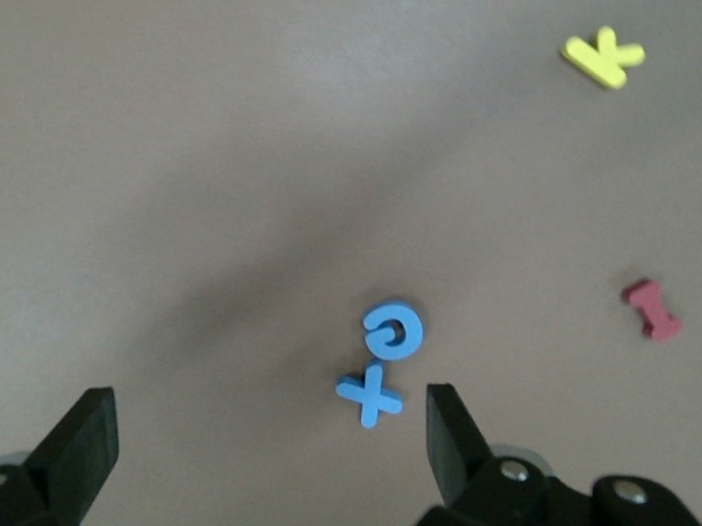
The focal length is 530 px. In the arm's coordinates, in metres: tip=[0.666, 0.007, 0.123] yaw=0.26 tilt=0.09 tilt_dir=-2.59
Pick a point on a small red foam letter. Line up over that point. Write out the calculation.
Small red foam letter: at (645, 295)
Where the gripper would land: (305, 275)
Gap right in the picture ≈ 0.179 m
Gap up in the picture ≈ -0.008 m
Picture right, in the arm's axes = (cos(yaw), sin(yaw)) = (cos(0.26), sin(0.26)) = (0.966, 0.257)
Picture up, in the arm's axes = (-sin(yaw), cos(yaw)) = (-0.257, 0.966)
Move = gap right × picture right + gap up × picture up = 0.179 × (0.966, 0.257) + (-0.008) × (-0.257, 0.966) = (0.175, 0.038) m
Target = tip + move = (0.666, 0.007) + (0.175, 0.038) = (0.841, 0.045) m
Distance to move = √(0.175² + 0.038²) = 0.179 m
Lined up already (within 0.02 m)? 0.179 ≥ 0.02, so no
